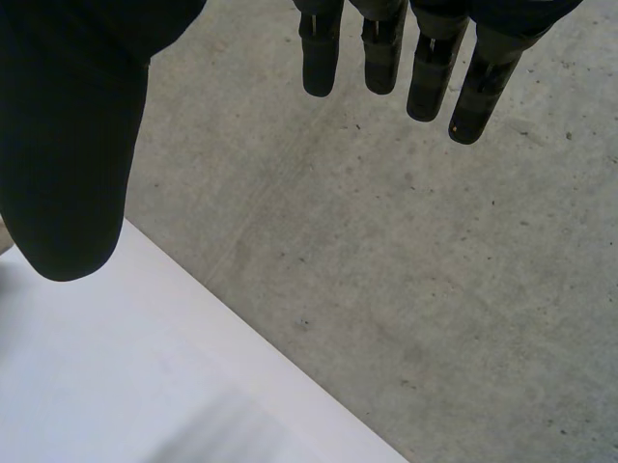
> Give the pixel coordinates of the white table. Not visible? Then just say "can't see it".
[115, 387]
